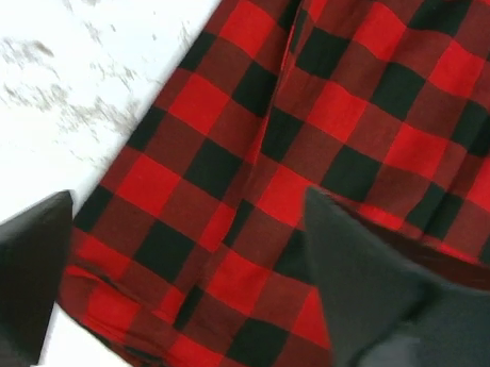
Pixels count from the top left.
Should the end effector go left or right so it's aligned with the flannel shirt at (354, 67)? Right
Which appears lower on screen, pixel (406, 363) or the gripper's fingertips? Pixel (406, 363)
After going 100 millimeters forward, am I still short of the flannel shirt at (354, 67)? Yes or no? Yes
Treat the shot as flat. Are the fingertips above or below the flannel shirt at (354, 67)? Below
